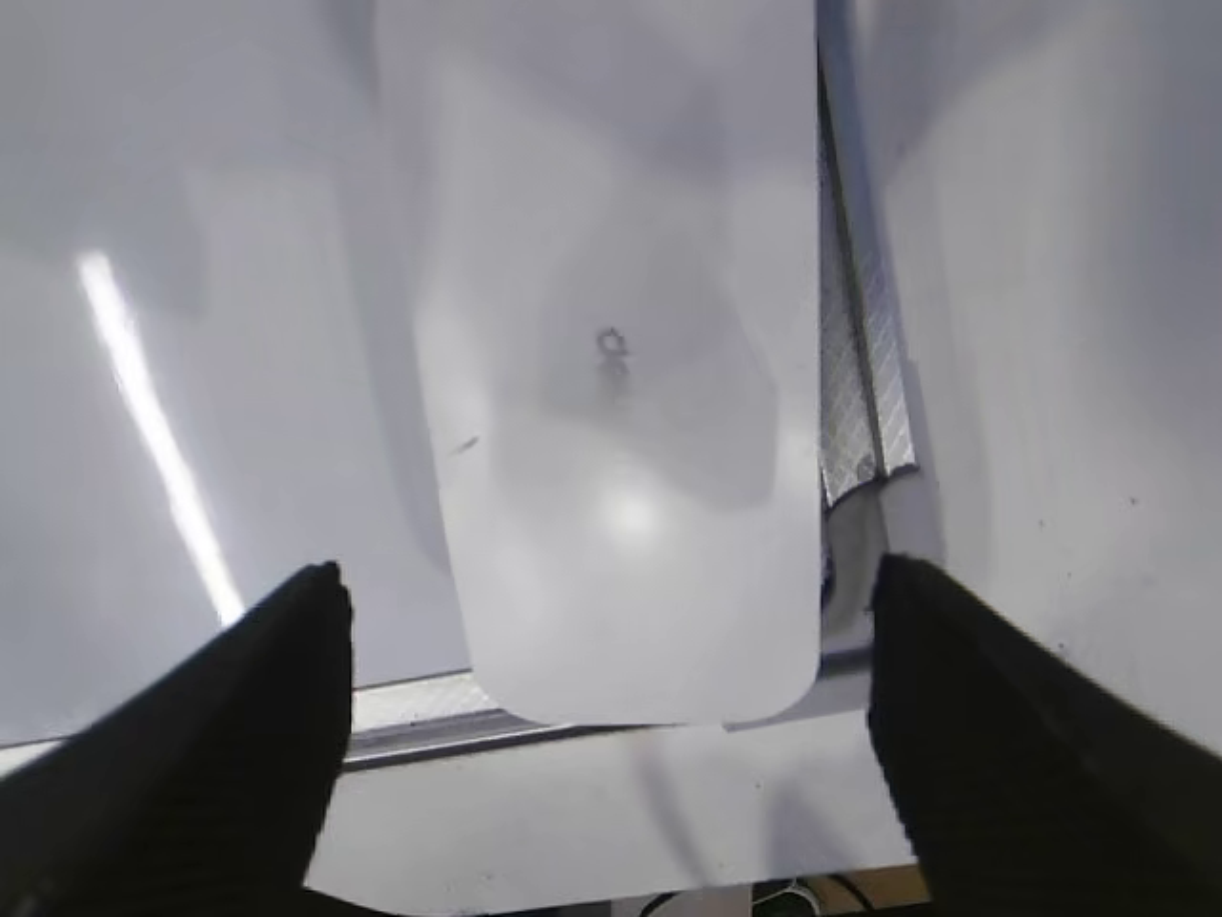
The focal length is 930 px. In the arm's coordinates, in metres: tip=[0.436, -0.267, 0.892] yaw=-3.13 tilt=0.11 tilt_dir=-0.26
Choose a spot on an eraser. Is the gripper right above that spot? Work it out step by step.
Eraser: pixel (611, 344)
Going straight down, the gripper lands at: (621, 512)
Offset right in the image ≈ -0.002 m
Offset up in the image ≈ 0.027 m
Image right, in the arm's axes = (cos(yaw), sin(yaw)) = (cos(-3.13), sin(-3.13)) = (-1.000, -0.012)
Image up, in the arm's axes = (-sin(yaw), cos(yaw)) = (0.012, -1.000)
Move = offset right · image right + offset up · image up = -0.002 · (-1.000, -0.012) + 0.027 · (0.012, -1.000) = (0.002, -0.027) m
Goal = tip + move = (0.436, -0.267) + (0.002, -0.027) = (0.438, -0.294) m
Distance to move = √(0.002² + (-0.027)²) = 0.027 m
Lined up (within 0.02 m)? 0.027 ≥ 0.02, so no
